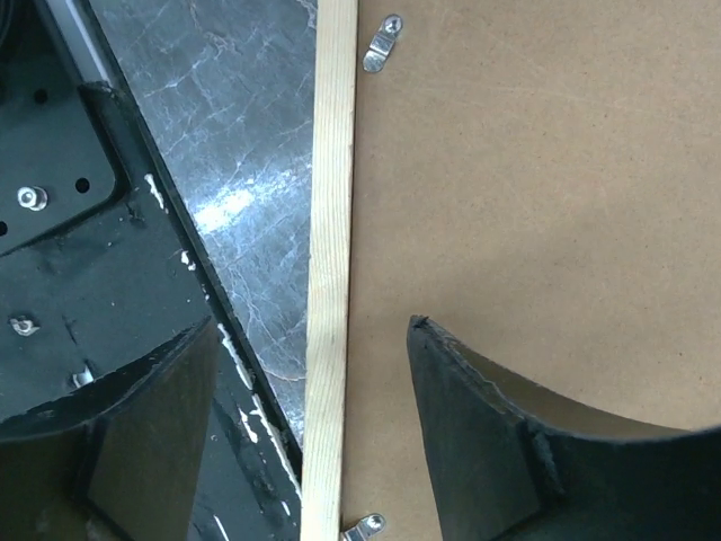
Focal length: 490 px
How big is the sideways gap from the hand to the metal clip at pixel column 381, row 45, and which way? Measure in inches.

1.0in right

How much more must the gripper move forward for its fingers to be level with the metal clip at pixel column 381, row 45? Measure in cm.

10.8cm

